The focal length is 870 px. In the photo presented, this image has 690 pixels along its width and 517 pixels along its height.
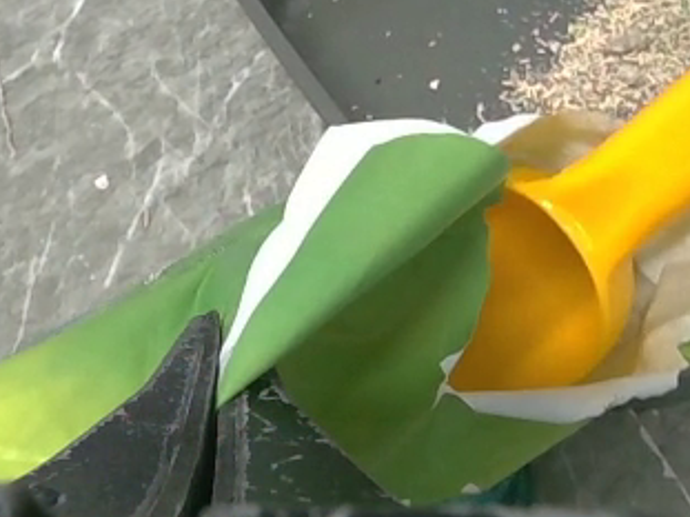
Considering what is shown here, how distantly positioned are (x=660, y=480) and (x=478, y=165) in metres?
0.261

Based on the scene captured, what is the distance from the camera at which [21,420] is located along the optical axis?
15.8cm

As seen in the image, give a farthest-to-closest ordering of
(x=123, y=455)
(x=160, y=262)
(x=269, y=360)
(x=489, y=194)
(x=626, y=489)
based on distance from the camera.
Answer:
(x=160, y=262) → (x=626, y=489) → (x=489, y=194) → (x=269, y=360) → (x=123, y=455)

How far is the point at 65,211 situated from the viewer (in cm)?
47.1

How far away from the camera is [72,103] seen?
20.16 inches

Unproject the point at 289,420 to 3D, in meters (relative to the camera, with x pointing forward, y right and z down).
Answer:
(0.100, -0.006, 0.019)

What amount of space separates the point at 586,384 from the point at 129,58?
409 mm

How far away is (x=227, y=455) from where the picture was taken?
9.0 cm

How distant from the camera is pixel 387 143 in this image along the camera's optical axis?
143mm

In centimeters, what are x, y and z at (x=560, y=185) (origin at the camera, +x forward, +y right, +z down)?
(18.7, 4.5, -1.6)

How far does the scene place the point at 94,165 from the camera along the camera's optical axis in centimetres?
48.4

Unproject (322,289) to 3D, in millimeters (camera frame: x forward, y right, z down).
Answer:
(124, -3, 4)

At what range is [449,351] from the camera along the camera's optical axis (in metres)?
0.157

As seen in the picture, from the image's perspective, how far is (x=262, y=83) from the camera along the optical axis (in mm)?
494

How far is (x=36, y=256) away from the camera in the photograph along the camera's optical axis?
0.459 m

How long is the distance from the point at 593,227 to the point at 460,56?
31.0cm

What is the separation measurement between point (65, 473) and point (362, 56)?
0.429 metres

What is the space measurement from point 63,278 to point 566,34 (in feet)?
0.976

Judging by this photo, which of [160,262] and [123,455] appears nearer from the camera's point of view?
[123,455]

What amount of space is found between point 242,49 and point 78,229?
0.476ft

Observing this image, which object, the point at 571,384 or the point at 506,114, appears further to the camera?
the point at 506,114

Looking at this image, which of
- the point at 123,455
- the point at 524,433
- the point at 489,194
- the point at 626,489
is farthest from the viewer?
the point at 626,489

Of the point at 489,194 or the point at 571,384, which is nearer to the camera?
the point at 489,194
